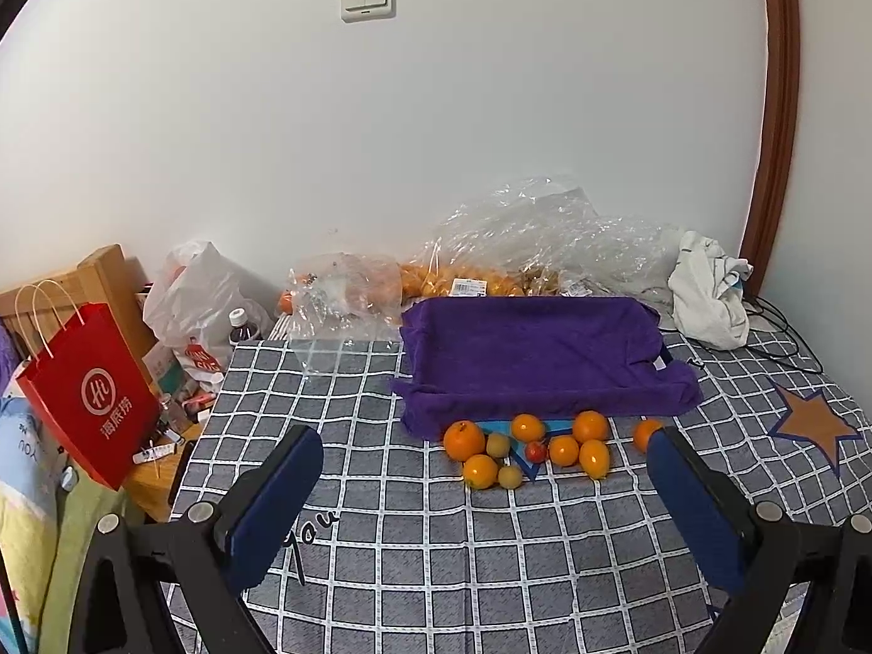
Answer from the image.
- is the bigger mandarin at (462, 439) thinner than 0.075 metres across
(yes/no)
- Yes.
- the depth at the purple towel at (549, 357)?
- 51.9 centimetres.
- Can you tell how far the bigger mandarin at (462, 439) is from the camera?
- 36.7 centimetres.
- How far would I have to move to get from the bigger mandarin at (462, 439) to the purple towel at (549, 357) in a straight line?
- 19.8 centimetres.
